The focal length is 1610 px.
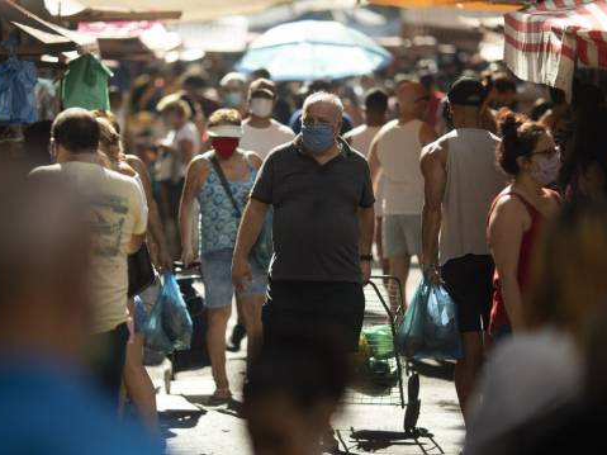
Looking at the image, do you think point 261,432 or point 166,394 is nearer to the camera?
point 261,432

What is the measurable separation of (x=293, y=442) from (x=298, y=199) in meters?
4.56

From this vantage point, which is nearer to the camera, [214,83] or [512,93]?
[512,93]

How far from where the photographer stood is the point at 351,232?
318 inches

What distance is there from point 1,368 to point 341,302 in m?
5.29

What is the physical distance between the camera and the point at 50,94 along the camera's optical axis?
41.2ft

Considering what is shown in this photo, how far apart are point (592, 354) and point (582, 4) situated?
699 cm

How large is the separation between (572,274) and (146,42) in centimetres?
1143

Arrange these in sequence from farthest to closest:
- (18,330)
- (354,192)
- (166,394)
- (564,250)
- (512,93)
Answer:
1. (512,93)
2. (166,394)
3. (354,192)
4. (564,250)
5. (18,330)

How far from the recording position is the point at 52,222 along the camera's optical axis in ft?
9.59

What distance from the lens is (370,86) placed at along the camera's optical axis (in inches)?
950

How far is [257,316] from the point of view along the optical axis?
33.1 feet

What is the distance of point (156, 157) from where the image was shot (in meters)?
19.5

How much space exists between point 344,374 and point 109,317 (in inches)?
132

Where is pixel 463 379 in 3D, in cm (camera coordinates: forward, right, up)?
(860, 86, -82)

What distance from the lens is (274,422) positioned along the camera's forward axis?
3.52 m

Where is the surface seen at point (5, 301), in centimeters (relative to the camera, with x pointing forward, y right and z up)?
(286, -53, -13)

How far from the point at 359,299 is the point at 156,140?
572 inches

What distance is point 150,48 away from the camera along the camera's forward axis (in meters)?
15.5

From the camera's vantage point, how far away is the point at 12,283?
2862mm

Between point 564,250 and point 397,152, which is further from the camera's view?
point 397,152

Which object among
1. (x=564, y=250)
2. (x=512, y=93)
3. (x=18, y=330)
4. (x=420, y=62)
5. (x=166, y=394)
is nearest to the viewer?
(x=18, y=330)

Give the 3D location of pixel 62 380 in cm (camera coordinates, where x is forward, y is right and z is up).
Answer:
(289, -43, -28)
